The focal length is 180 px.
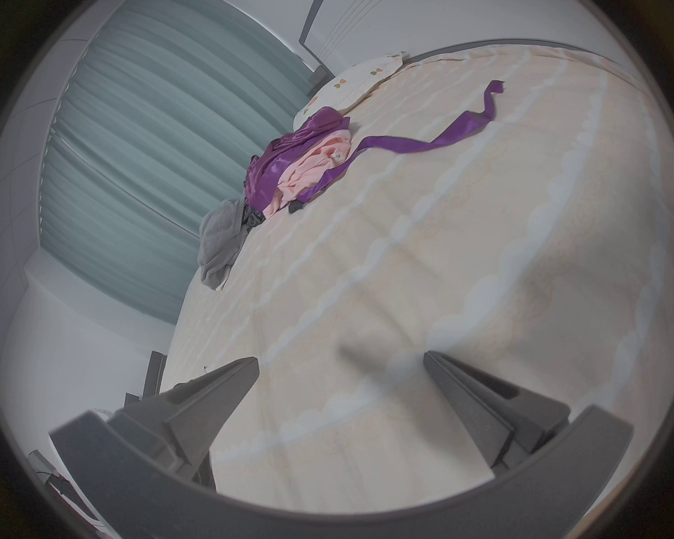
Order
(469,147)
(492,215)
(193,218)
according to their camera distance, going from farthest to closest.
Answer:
1. (193,218)
2. (469,147)
3. (492,215)

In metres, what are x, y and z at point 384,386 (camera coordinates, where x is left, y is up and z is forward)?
(-0.027, -0.065, 0.089)

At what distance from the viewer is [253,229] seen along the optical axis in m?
0.445

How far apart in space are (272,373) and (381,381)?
0.357 feet

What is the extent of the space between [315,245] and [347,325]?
0.347 feet

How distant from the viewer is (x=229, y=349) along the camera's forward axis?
234mm

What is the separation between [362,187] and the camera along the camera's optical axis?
0.190 meters

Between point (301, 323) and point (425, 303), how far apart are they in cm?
10.6

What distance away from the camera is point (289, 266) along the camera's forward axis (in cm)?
21.9

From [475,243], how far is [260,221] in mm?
431

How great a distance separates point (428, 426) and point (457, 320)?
5.5 centimetres

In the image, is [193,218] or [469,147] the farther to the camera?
[193,218]

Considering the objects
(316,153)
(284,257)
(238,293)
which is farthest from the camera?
(238,293)

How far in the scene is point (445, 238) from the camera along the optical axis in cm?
10.5

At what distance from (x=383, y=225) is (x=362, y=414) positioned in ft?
0.444

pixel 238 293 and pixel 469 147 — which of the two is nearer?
pixel 469 147

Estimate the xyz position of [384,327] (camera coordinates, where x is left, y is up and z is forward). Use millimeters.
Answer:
(-30, -35, 107)

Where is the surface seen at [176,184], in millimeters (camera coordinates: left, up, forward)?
(1318, 706, 1111)

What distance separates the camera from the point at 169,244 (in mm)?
1387

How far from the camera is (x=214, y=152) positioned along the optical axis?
1091 mm

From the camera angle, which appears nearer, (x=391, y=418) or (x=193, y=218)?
(x=391, y=418)

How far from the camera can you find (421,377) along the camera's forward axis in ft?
0.263

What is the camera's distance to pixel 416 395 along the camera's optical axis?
0.252ft
